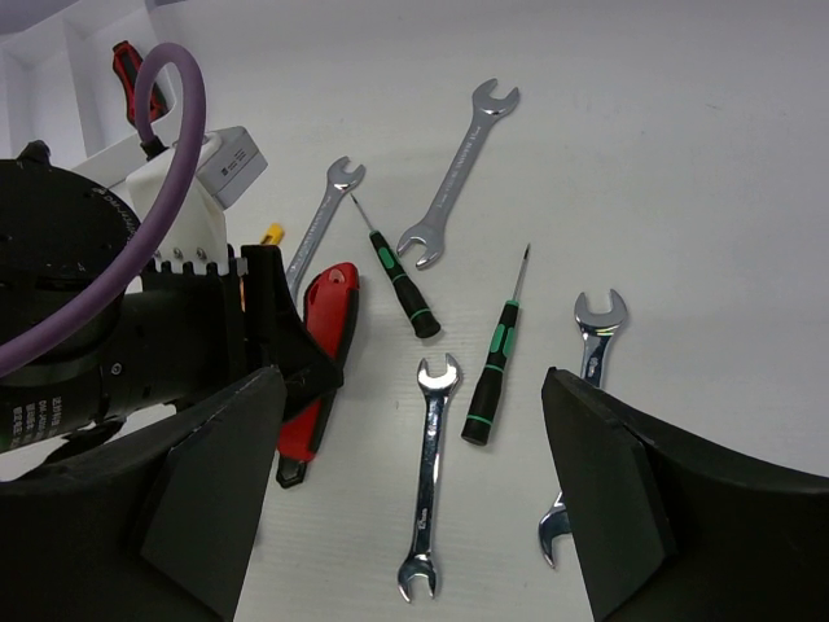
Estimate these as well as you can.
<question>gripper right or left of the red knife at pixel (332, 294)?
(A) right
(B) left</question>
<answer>A</answer>
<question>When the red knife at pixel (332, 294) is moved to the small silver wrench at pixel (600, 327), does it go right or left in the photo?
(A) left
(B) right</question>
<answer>B</answer>
